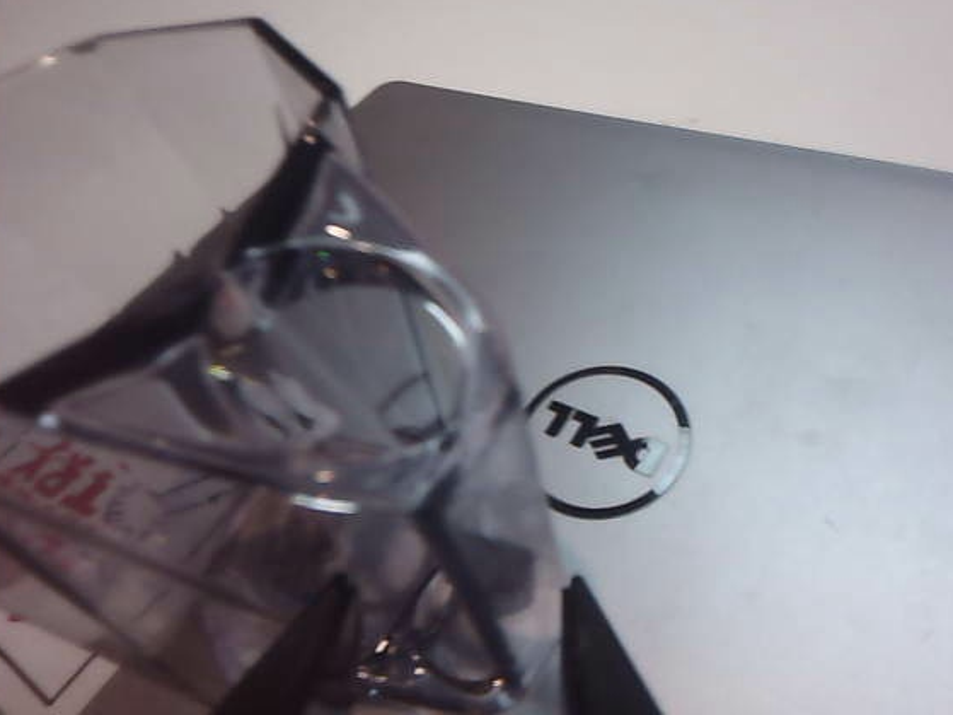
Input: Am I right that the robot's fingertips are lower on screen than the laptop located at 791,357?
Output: Yes.
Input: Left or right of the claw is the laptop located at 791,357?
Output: Right.
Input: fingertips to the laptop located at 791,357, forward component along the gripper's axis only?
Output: About 87 mm.
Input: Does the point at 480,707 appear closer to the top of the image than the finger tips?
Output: No.
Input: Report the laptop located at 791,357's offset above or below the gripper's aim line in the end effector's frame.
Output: Down: 24 mm.
